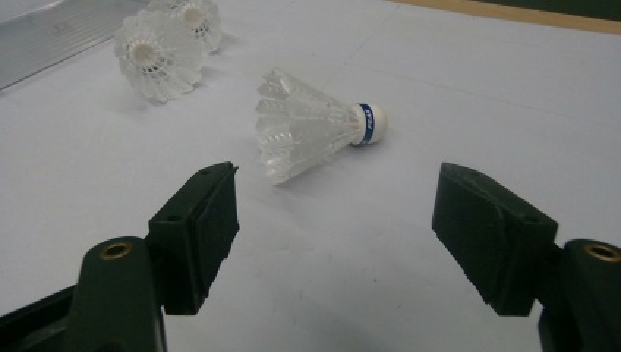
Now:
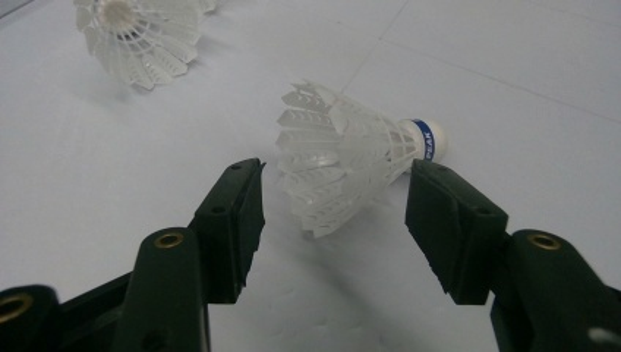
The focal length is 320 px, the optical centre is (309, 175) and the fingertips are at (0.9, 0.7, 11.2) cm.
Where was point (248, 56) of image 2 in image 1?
[240, 79]
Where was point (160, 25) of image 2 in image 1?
[174, 60]
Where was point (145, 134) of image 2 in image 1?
[157, 131]
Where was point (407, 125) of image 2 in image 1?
[354, 107]
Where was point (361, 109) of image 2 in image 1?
[315, 95]
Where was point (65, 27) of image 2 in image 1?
[103, 66]
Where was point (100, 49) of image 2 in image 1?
[129, 73]
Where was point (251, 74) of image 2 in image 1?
[242, 90]
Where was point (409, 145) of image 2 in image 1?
[353, 125]
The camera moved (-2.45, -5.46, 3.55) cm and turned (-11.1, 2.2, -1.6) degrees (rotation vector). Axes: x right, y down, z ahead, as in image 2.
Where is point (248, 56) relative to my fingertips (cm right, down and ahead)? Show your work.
Same point in image 1: (240, 79)
Lens distortion: small
With the camera's turn undone = (240, 79) rotated by (11.1, -2.2, 1.6) degrees = (225, 3)
Disparity in y = 3 - 56 = -53 px
Pixels from centre = 3 - 175 = -172 px
Depth = (focal length · move down - pixels from centre · move ahead) / disparity = (320 · (-5.46) - (-172) · 3.55) / (-53) = (-1747.2 - (-610.6)) / (-53) = -1136.6 / (-53) = 21.4 cm
Right of the camera = (x - centre x) · depth / focal length = (248 - 309) · 21.4 / 320 = -4.1 cm
Down from the camera = (y - centre y) · depth / focal length = (56 - 175) · 21.4 / 320 = -8.0 cm
From the fingertips = (right, down, depth) - fingertips = (-4.1, -8.0, 21.4) - (0.9, 0.7, 11.2) = (-5.0, -8.7, 10.2) cm
If I closed now, would that point be between the fingertips? no
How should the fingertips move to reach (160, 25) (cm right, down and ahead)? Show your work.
Same point in image 1: (174, 60)
Lens distortion: small
With the camera's turn undone = (174, 60) rotated by (11.1, -2.2, 1.6) degrees = (150, -24)
Disparity in y = -24 - 25 = -49 px
Pixels from centre = -24 - 175 = -199 px
Depth = (focal length · move down - pixels from centre · move ahead) / disparity = (320 · (-5.46) - (-199) · 3.55) / (-49) = (-1747.2 - (-706.45)) / (-49) = -1040.75 / (-49) = 21.2 cm
Right of the camera ≈ -10.0 cm
Down from the camera ≈ -10.1 cm
From the fingertips = (right, down, depth) - fingertips = (-10.0, -10.1, 21.2) - (0.9, 0.7, 11.2) = (-10.9, -10.8, 10.0) cm
If I closed now, would that point be between the fingertips? no
